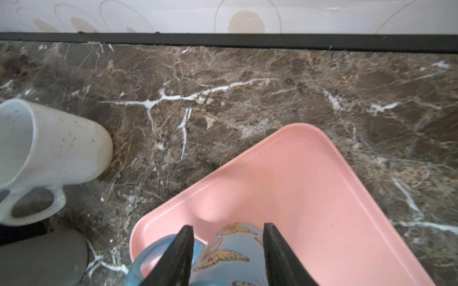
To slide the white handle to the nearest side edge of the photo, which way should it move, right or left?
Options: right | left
left
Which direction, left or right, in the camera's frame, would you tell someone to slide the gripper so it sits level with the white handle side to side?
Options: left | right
left
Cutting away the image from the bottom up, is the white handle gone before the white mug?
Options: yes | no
yes
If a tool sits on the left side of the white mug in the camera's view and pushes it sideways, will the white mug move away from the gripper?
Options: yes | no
no
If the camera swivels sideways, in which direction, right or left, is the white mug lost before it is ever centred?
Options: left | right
right
